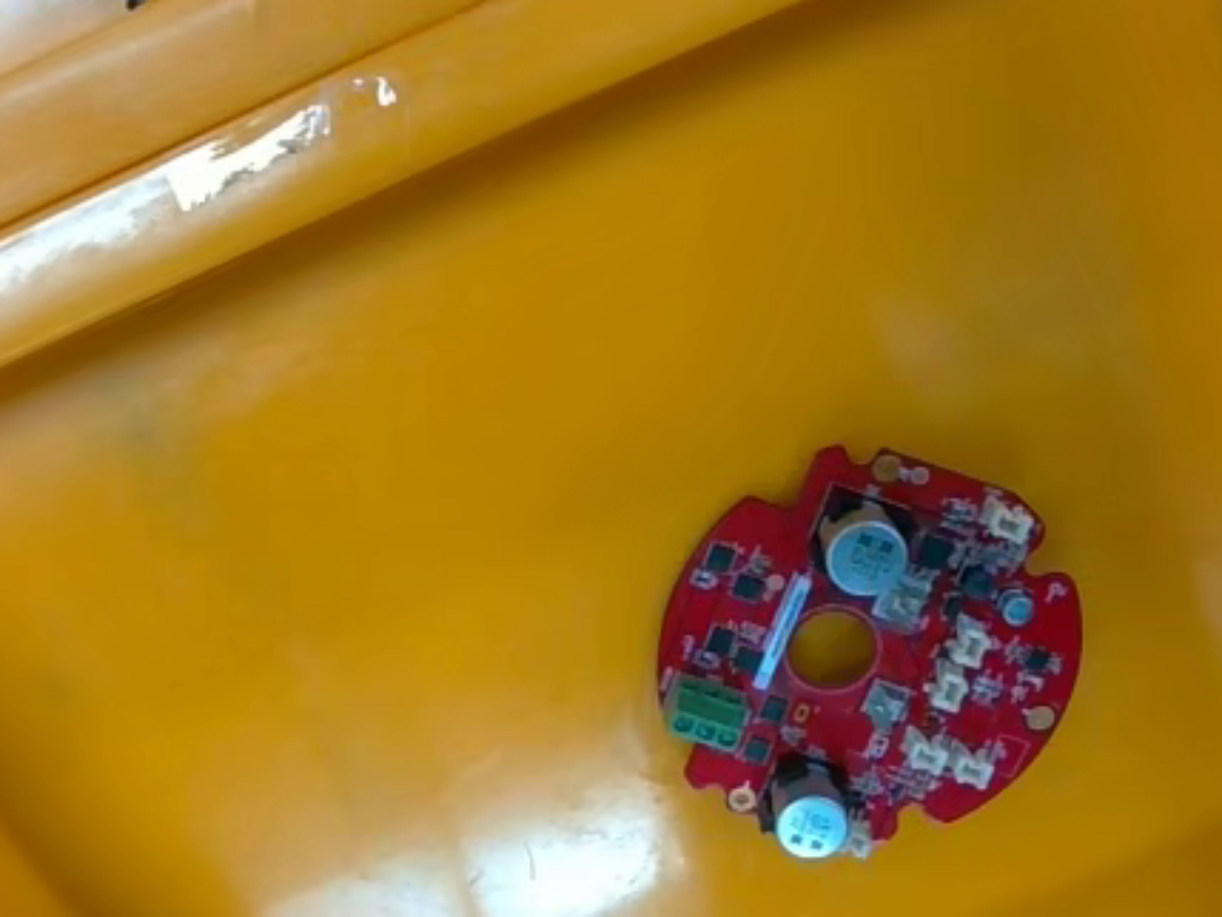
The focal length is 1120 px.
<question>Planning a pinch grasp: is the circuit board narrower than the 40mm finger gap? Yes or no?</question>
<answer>no</answer>
